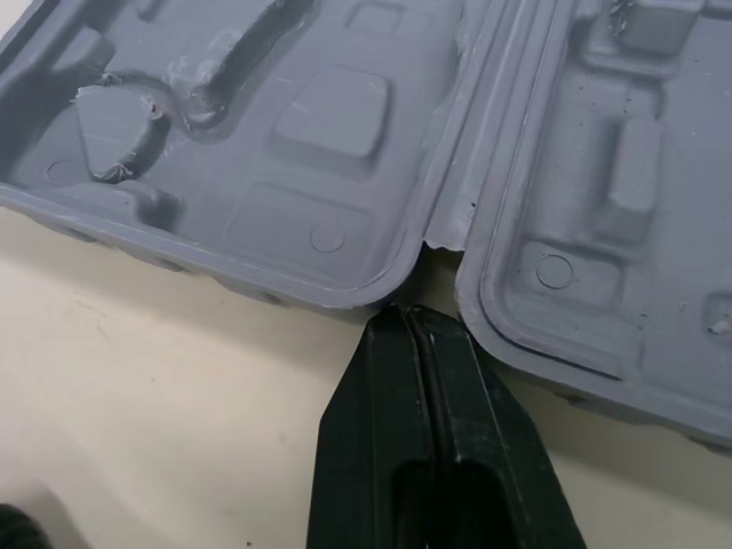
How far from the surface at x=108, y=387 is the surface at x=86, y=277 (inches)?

Around 1.1 inches.

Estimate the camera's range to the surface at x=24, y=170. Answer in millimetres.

Around 112 millimetres.

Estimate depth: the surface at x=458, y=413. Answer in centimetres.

Around 6.1 centimetres.

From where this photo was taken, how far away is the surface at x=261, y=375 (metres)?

Around 0.098 metres.

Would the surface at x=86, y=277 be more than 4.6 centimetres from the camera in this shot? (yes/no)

Yes.

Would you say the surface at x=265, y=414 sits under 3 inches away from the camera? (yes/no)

No.

